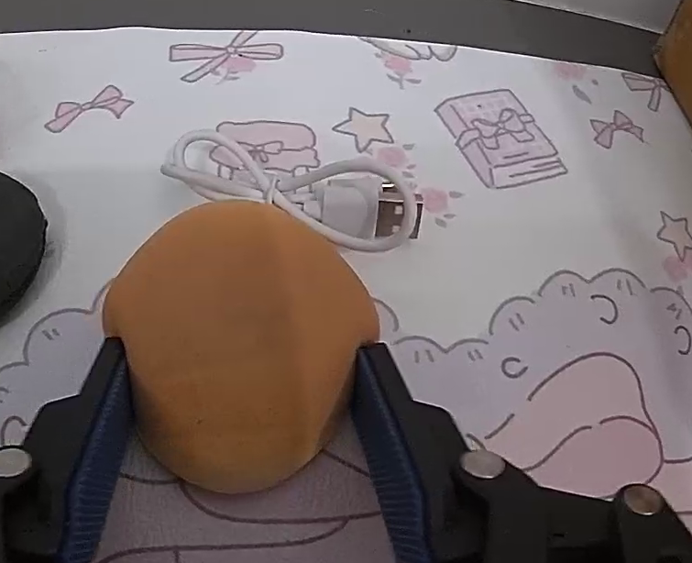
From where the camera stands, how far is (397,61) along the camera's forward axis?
0.645 ft

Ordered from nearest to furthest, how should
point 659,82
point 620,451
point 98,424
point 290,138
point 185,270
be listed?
point 98,424, point 185,270, point 620,451, point 290,138, point 659,82

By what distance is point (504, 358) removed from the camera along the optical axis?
143 millimetres

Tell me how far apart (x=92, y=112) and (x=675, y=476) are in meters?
0.21

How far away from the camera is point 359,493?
12.1 centimetres

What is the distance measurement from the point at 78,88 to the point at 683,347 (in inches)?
8.49

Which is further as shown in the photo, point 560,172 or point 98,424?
point 560,172

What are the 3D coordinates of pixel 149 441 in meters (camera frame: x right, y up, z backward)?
(-0.040, -0.035, -0.112)

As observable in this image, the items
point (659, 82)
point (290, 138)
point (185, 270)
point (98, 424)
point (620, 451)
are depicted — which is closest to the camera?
point (98, 424)

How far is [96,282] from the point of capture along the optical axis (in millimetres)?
136

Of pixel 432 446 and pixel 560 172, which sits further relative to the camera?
pixel 560 172

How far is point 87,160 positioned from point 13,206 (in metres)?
0.03

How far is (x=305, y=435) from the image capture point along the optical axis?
4.36 inches

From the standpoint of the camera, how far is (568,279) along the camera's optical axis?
0.521ft

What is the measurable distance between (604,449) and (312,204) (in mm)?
106

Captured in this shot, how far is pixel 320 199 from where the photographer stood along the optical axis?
0.521 ft

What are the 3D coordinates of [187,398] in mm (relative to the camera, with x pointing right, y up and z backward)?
(-30, -23, -106)

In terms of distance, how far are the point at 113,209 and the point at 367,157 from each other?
78mm

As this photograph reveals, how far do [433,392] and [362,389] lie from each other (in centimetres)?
2.9

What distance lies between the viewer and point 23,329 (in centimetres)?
12.5

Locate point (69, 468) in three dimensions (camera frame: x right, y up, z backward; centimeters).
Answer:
(-4.0, -2.9, -7.4)

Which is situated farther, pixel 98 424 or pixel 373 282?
pixel 373 282

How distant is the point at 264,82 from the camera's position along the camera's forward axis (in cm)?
18.2
